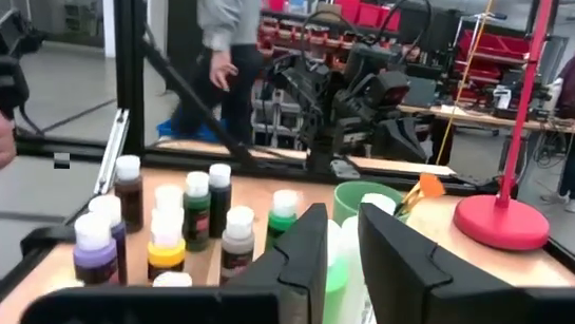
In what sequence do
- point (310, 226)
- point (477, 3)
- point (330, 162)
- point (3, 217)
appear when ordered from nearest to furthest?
point (310, 226) < point (330, 162) < point (3, 217) < point (477, 3)

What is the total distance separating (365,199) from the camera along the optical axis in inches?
11.08

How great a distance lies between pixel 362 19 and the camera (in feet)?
6.594

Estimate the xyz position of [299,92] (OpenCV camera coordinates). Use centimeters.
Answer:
(2.5, -14.2, 69.9)

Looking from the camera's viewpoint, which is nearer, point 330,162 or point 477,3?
point 330,162

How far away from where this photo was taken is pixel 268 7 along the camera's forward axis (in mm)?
2077

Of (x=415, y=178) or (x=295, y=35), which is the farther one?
(x=295, y=35)

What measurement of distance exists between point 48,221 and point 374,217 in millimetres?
2069

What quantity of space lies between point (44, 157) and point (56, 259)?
0.325 metres

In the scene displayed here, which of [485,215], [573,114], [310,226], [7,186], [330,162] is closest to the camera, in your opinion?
[310,226]

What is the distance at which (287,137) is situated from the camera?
234.6cm

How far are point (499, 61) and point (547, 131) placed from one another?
142.7 centimetres

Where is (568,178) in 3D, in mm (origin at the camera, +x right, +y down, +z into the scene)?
(2283, 137, 2626)

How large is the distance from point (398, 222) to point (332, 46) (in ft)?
6.841

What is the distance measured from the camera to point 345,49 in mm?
2012

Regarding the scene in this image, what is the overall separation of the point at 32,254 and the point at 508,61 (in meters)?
4.287

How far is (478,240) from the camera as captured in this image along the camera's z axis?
21.29 inches

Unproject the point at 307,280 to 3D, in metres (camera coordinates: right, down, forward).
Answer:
(0.004, 0.021, 0.061)

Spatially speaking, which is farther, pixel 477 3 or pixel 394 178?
pixel 477 3

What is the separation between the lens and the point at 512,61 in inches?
138.87

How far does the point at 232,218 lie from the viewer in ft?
1.139

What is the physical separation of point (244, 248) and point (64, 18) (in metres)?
5.361

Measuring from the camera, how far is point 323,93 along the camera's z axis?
23.92 inches
